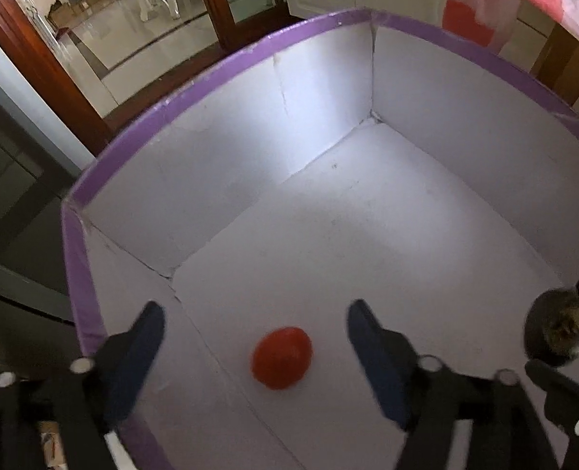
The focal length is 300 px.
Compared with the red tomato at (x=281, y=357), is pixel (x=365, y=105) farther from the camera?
Yes.
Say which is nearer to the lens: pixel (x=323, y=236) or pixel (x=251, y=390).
Pixel (x=251, y=390).
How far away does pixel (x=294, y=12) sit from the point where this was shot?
About 40.9 in.
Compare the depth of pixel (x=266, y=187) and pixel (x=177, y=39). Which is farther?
Pixel (x=177, y=39).
